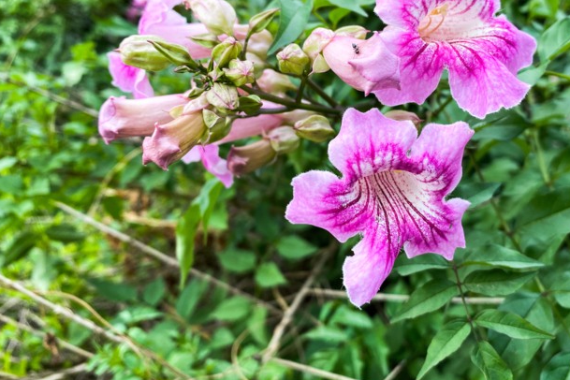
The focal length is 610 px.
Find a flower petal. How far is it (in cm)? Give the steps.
Location: (370, 143)
Edges: (328, 155), (416, 131)
Apparent size = sqrt((416 - 328)^2 + (155 - 131)^2) = 91 px
Real size: about 3.2 cm
Depth = focal length * real size / apparent size = 610 * 3.2 / 91 = 21.5 cm
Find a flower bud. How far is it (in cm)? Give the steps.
Location: (172, 139)
Edges: (142, 162), (202, 119)
Apparent size = sqrt((202 - 142)^2 + (162 - 119)^2) = 74 px
Real size: about 2.7 cm
Depth = focal length * real size / apparent size = 610 * 2.7 / 74 = 22.3 cm
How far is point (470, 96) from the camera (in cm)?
22.1
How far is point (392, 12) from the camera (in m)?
0.218
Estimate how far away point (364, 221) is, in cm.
22.2
